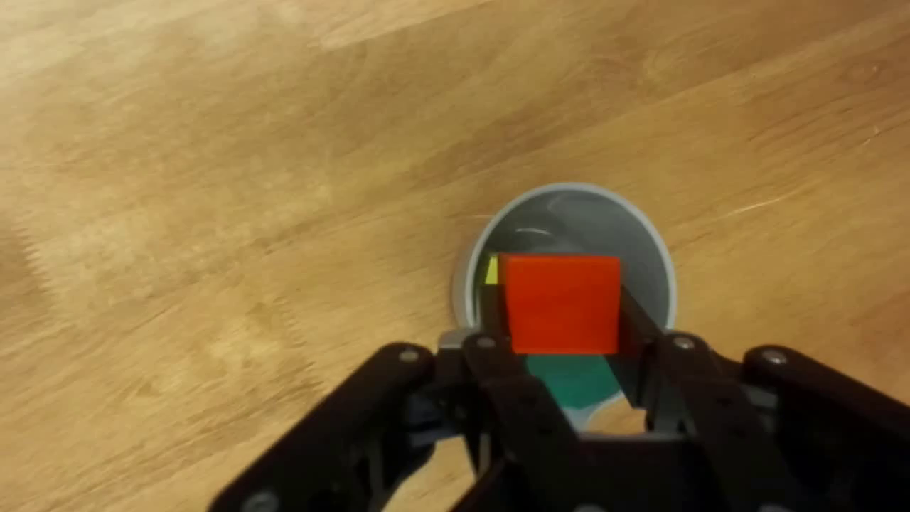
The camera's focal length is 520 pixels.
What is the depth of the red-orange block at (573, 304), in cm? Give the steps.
True size ≈ 3.5 cm
Edge pixels: (505, 303), (620, 305)
Apparent size = √((620 − 505)² + (305 − 303)²) = 115 px
Distance = focal length × true size ÷ apparent size = 520 × 3.5 ÷ 115 = 15.8 cm
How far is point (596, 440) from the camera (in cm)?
9.6
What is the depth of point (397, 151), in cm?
24.5
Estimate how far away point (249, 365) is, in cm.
22.7
